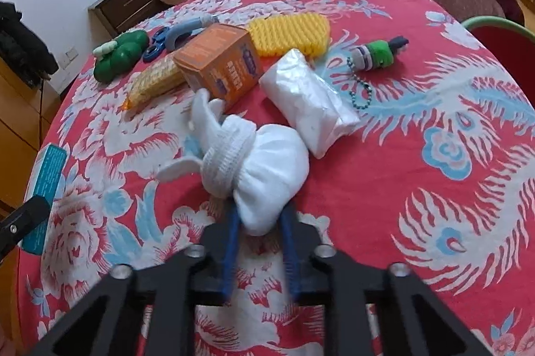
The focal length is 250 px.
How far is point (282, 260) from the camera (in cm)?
11.5
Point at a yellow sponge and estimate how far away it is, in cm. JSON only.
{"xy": [305, 32], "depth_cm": 19.3}
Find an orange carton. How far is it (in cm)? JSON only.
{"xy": [220, 61], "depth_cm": 15.6}
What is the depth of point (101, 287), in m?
0.055
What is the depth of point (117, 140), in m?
0.210
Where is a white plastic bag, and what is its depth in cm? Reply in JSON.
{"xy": [307, 101], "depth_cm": 12.8}
